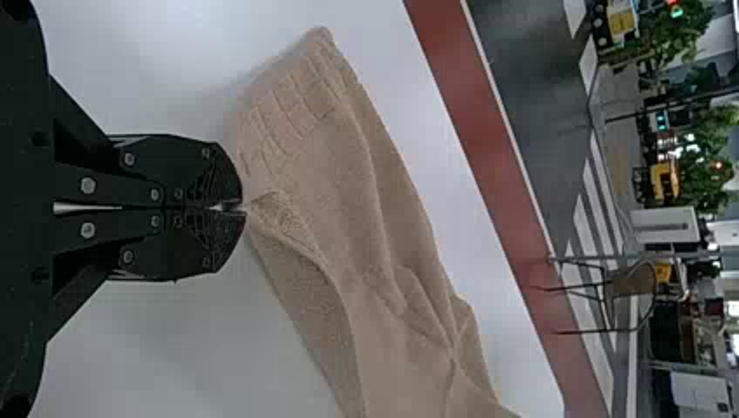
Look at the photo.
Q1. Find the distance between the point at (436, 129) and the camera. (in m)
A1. Somewhere near 0.562 m.

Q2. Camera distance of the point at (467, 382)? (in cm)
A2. Somewhere near 50.4 cm.

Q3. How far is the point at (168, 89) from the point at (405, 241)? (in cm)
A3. My estimate is 29.3 cm.

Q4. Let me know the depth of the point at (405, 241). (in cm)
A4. Approximately 45.7 cm.

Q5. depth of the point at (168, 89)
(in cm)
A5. I'd estimate 27.6 cm.

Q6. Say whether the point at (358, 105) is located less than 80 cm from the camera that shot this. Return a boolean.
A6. true

